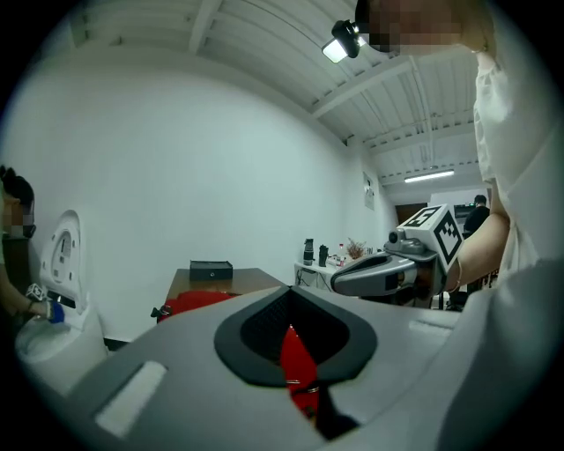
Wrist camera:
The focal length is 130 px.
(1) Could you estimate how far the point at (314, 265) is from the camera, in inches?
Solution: That's 45 inches.
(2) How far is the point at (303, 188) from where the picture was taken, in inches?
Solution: The point at (303, 188) sits about 52 inches away.
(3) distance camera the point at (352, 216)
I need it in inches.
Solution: I'd estimate 70 inches.
